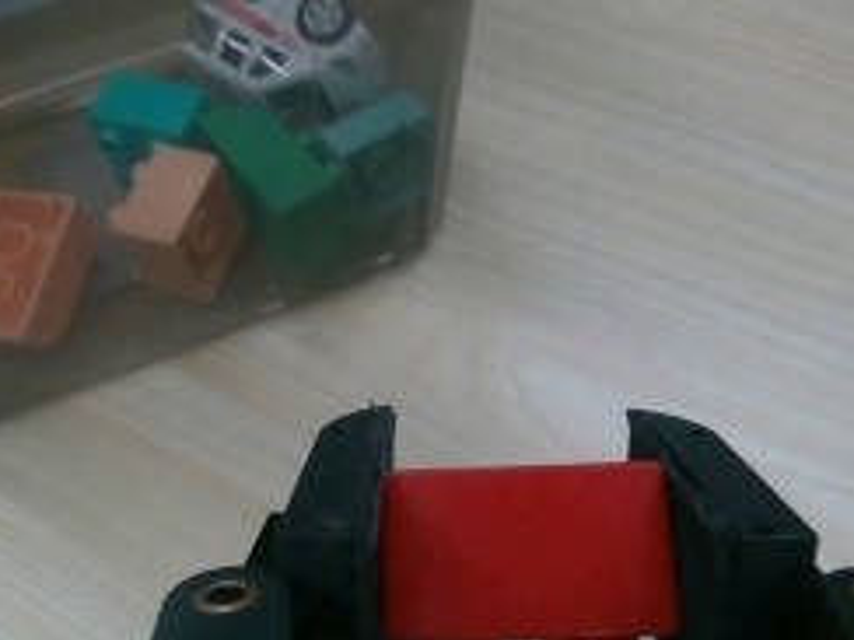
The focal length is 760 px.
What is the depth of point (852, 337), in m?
0.23
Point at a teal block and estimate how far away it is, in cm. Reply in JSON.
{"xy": [145, 110], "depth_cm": 14.4}
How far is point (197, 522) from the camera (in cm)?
21.1
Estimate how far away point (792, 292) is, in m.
0.24
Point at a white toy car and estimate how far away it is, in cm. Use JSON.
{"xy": [292, 50], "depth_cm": 15.0}
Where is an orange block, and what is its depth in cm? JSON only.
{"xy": [1, 292], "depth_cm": 17.1}
